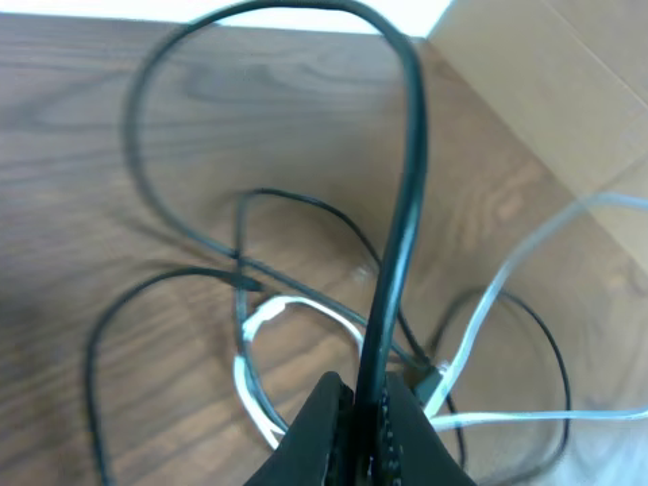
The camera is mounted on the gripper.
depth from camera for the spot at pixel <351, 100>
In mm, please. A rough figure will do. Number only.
525
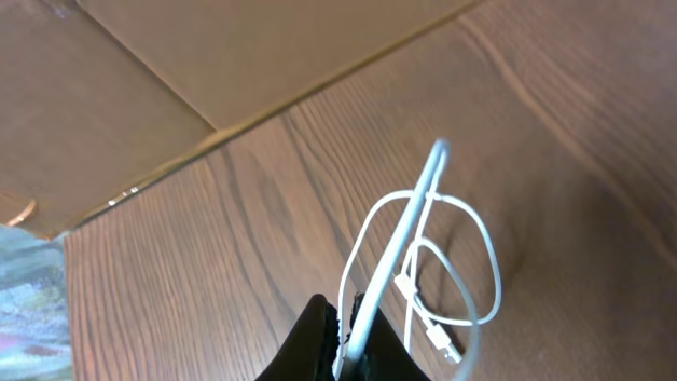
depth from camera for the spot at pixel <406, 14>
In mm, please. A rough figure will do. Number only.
325
